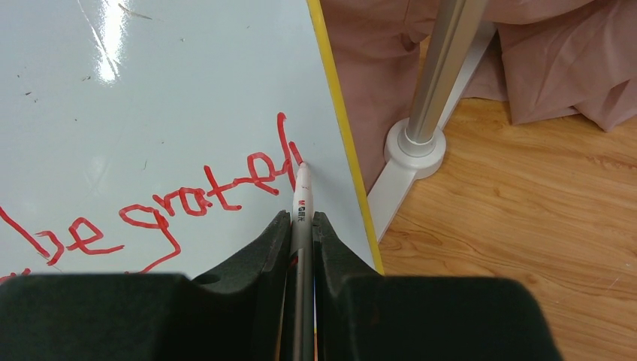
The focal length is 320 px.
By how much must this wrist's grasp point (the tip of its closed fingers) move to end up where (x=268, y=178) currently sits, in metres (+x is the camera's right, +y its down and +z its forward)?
(-0.021, -0.020, 0.039)

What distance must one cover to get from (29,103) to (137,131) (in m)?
0.046

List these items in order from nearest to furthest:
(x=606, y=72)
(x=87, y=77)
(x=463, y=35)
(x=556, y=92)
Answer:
(x=87, y=77)
(x=463, y=35)
(x=606, y=72)
(x=556, y=92)

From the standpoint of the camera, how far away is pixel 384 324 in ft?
0.102

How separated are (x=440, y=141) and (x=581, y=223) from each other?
0.149 meters

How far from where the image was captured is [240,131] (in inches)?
6.77

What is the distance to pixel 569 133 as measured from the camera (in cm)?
32.9

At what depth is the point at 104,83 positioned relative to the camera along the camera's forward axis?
150 millimetres

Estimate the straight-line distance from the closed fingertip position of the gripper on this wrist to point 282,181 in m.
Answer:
0.047

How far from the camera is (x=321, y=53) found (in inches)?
6.32

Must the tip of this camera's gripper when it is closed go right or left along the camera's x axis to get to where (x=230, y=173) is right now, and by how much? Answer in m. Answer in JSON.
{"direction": "left", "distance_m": 0.042}

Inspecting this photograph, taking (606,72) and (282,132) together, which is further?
(606,72)

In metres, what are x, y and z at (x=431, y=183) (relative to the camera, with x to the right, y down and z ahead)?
(0.117, 0.004, 0.326)

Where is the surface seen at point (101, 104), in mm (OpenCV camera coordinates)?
(-103, -36, 154)

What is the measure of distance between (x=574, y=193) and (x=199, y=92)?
0.344 meters

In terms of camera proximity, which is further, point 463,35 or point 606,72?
point 606,72

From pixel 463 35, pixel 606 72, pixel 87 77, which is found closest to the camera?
pixel 87 77

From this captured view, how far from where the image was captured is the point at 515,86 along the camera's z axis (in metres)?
0.323

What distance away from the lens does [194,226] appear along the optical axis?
0.643 feet

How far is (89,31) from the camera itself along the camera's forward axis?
0.140 metres

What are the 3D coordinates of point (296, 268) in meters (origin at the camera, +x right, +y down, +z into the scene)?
(-0.007, 0.031, 0.111)

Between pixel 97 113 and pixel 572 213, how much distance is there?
1.252ft

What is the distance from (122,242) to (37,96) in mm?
90

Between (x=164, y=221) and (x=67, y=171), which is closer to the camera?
(x=67, y=171)

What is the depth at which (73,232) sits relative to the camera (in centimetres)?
18.4

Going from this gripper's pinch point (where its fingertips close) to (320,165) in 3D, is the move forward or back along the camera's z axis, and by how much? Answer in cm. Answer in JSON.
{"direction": "forward", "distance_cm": 3.8}

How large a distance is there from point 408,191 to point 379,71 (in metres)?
0.135
